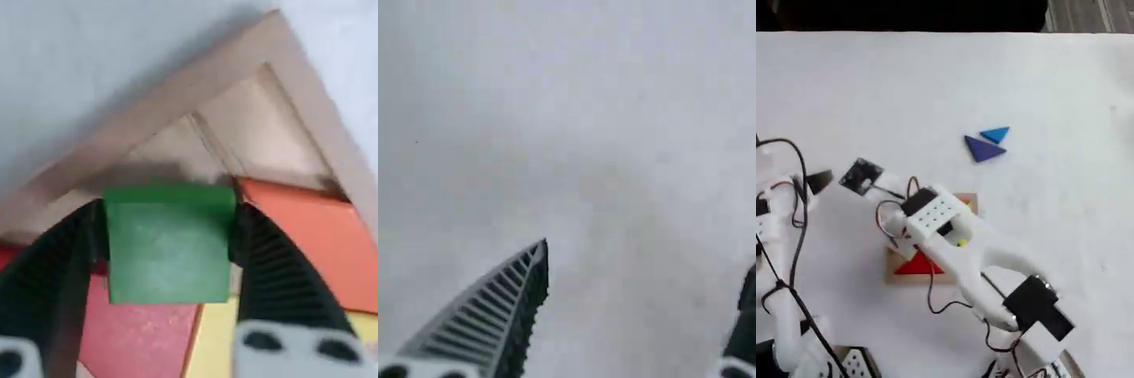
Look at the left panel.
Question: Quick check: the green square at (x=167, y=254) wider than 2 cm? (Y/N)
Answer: Y.

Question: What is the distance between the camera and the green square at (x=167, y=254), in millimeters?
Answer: 118 mm.

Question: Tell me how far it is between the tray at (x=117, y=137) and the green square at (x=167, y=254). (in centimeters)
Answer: 3.6 cm.

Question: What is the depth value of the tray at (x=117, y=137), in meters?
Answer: 0.117 m.

